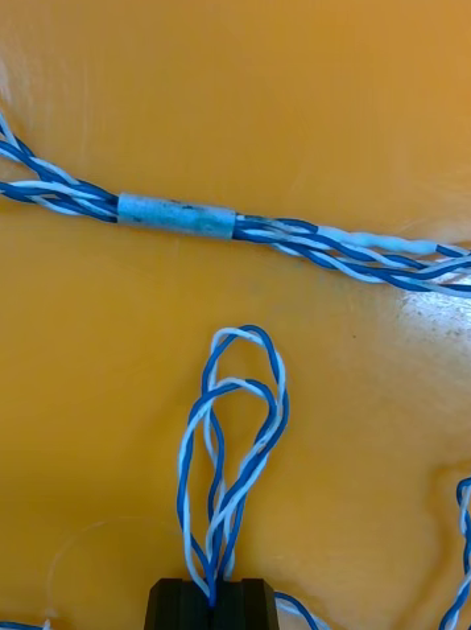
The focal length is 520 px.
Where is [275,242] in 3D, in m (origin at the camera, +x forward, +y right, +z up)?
(0.092, 0.007, 0.013)

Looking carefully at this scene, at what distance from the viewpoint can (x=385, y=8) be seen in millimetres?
93

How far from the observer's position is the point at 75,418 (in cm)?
9.4

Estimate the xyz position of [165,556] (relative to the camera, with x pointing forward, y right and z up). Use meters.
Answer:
(0.100, -0.014, -0.048)

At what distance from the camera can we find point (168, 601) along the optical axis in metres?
0.091

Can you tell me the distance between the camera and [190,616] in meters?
0.090

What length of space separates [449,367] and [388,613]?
5.3cm

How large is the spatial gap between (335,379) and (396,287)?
2.1 cm

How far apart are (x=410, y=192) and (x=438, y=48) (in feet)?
0.082

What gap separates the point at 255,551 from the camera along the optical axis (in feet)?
0.333

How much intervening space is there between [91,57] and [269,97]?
0.031 m

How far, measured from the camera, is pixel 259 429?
99 millimetres

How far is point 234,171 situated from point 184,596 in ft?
0.255

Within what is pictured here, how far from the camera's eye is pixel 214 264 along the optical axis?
0.094 meters

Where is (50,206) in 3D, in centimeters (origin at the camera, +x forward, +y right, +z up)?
(8.8, -3.1, 1.8)

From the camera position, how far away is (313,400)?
0.099m

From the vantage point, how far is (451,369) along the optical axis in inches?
4.01

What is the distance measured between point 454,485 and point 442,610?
0.093ft
